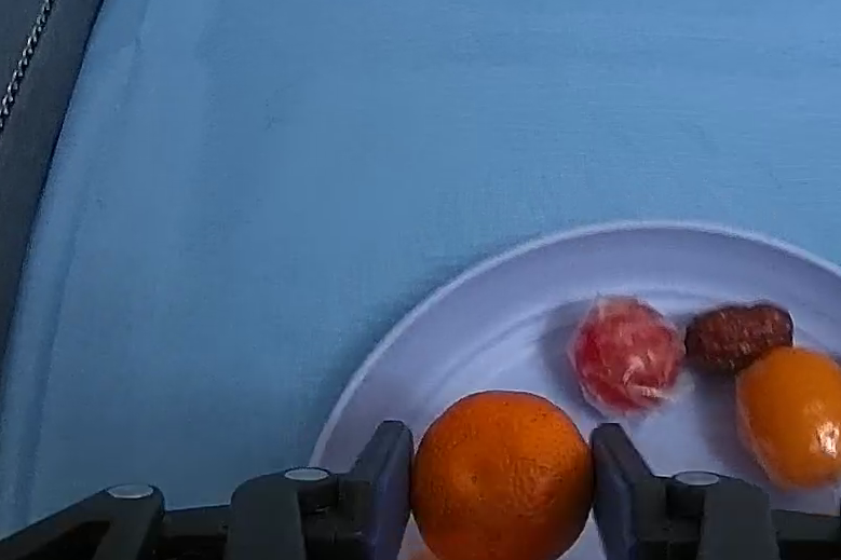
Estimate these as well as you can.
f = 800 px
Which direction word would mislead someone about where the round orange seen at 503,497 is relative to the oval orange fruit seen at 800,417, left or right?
Right.
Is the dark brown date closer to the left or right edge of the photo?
Right.
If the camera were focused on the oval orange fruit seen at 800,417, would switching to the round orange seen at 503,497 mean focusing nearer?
Yes.
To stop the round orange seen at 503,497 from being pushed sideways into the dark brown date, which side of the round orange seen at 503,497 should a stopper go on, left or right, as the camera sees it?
Right.
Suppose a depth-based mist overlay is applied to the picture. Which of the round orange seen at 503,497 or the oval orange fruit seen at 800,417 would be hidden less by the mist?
The round orange.
